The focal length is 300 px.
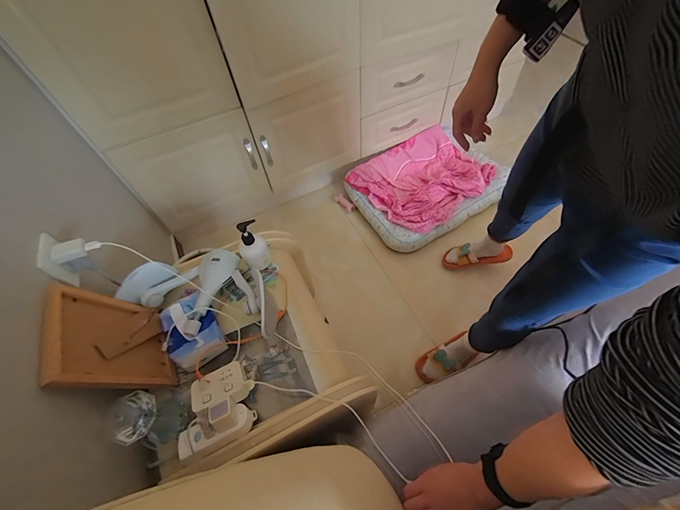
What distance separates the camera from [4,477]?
22.39 inches

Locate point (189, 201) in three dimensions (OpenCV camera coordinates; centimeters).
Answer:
(-62.5, -22.2, 126.3)

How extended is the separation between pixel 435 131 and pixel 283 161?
830 mm

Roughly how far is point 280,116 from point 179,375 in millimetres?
941

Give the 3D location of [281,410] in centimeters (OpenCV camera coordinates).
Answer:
(-12.2, 32.6, 63.6)

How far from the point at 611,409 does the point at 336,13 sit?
121.9 cm

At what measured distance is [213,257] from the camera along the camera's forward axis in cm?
74.4

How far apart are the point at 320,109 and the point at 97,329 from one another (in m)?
1.053

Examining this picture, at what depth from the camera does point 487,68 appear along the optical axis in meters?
0.458

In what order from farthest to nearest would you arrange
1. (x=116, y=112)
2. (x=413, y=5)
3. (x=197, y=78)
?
(x=197, y=78) > (x=413, y=5) > (x=116, y=112)

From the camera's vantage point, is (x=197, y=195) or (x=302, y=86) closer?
(x=302, y=86)

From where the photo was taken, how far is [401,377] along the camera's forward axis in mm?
1241

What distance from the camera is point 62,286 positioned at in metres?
0.561

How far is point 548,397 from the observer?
0.588 m

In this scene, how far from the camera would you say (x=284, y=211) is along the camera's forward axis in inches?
60.12

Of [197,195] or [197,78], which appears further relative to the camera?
[197,78]

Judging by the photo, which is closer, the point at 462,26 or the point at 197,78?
the point at 462,26

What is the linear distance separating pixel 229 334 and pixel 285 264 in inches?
22.44

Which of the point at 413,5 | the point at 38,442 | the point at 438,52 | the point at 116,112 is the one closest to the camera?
the point at 38,442

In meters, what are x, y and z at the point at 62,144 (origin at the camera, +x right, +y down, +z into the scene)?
(-0.837, -0.335, 0.916)

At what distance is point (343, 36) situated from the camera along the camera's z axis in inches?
42.18

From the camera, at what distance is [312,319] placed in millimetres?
1288

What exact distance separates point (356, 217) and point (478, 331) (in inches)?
30.22
